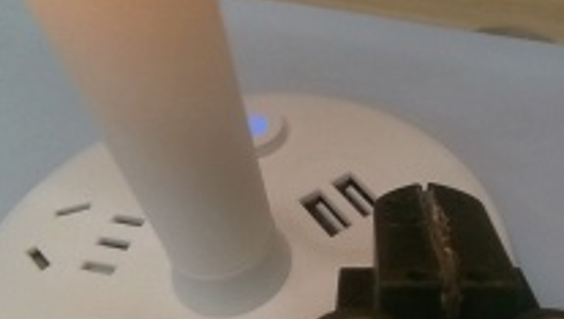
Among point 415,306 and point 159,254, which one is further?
point 159,254

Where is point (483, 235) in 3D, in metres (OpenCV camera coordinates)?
(0.030, 0.011, 0.084)

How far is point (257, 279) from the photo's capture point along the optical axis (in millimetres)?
113

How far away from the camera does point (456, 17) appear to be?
10.73 inches

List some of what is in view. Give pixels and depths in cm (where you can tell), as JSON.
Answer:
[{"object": "small blue light", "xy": [257, 126]}, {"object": "stem", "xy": [143, 85], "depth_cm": 8.0}]

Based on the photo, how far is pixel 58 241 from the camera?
0.14 metres

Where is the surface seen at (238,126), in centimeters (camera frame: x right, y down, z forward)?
(-0.6, -0.5, 9.4)

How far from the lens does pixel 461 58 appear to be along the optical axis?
0.21 metres

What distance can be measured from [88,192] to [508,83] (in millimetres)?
139

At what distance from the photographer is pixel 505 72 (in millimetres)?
205

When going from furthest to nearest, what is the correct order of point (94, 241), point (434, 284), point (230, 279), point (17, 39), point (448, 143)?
point (17, 39)
point (448, 143)
point (94, 241)
point (230, 279)
point (434, 284)

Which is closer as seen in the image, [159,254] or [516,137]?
[159,254]

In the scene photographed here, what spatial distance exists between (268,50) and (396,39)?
0.05 m

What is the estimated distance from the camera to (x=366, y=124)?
0.15 metres

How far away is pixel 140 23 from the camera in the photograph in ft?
0.24

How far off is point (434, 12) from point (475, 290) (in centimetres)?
22.8

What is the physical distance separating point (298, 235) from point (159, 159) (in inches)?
1.77

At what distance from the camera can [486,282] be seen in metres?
0.07
